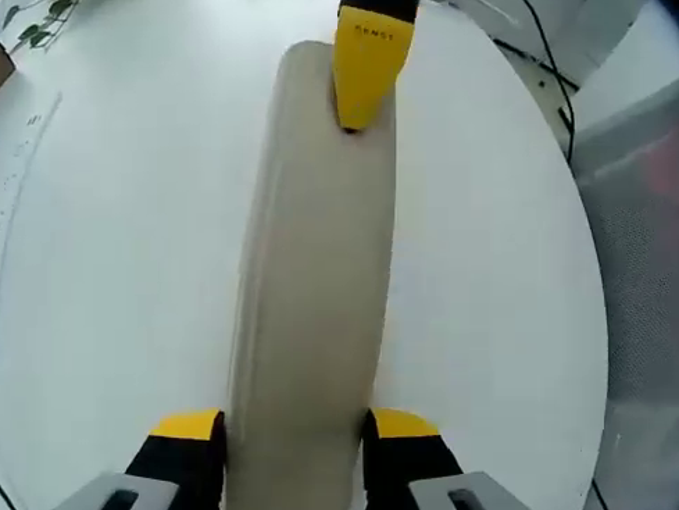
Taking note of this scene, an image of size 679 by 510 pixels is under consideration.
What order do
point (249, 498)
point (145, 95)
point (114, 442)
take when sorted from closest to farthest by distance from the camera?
point (249, 498) → point (114, 442) → point (145, 95)

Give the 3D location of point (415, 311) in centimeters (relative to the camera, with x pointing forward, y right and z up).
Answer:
(16.6, 4.5, -3.3)

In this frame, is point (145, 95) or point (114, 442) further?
point (145, 95)

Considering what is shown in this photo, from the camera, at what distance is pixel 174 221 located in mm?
160

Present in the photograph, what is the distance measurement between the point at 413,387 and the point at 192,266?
0.475ft

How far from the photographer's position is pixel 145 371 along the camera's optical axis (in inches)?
5.17

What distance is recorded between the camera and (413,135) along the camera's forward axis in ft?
0.680

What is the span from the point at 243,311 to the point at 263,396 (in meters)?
0.030

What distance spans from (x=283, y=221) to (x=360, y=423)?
0.078 m

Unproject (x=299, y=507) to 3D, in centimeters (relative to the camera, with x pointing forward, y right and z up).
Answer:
(8.3, -1.3, -9.8)

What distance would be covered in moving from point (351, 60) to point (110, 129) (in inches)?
8.23

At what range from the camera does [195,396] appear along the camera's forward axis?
13.3cm

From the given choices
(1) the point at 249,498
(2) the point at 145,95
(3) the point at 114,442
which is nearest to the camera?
(1) the point at 249,498

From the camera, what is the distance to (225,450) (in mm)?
84

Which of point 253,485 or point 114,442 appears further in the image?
point 114,442

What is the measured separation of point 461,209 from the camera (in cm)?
19.4

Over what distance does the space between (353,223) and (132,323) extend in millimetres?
139

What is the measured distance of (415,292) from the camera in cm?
17.0

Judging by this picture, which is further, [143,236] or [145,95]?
[145,95]

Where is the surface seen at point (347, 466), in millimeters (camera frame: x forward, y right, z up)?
(92, 5, -80)

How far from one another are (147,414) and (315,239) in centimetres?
14.1

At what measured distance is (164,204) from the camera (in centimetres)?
16.2

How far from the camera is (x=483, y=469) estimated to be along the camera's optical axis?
143 millimetres
